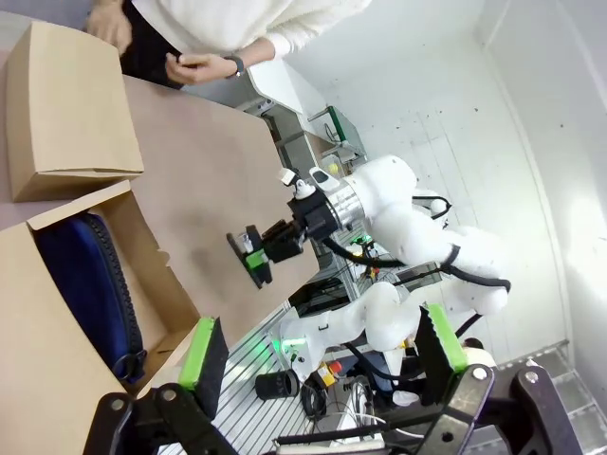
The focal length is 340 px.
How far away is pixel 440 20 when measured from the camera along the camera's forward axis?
2.46 metres

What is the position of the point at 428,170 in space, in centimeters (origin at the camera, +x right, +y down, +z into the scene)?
(122.4, -61.9, 320.3)

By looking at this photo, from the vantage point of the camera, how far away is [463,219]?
3.15 m

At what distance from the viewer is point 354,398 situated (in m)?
1.22

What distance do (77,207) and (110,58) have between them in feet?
0.88

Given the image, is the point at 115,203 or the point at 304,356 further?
the point at 304,356

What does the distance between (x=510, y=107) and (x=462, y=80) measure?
0.55 metres

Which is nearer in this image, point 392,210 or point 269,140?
point 392,210

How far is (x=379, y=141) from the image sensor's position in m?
3.32

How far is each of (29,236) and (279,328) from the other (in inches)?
35.74

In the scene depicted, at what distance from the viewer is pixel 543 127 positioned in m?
2.33

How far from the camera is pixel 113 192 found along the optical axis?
39.5cm

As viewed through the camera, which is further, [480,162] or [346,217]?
[480,162]

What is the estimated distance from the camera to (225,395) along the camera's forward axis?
0.77 m

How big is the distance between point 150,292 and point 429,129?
320.5 cm

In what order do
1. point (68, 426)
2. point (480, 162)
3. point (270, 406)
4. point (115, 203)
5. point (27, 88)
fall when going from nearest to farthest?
point (68, 426), point (27, 88), point (115, 203), point (270, 406), point (480, 162)

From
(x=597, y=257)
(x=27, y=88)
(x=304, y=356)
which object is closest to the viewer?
(x=27, y=88)

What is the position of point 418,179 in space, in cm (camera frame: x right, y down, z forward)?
(113.6, -52.8, 325.1)

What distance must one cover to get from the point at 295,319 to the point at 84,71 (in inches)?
37.92

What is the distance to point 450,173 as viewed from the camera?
312.7 centimetres

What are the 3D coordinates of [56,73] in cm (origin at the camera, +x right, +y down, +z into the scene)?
(-32.5, -21.0, 33.3)

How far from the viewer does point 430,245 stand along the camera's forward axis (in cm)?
57.9

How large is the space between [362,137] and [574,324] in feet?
9.97
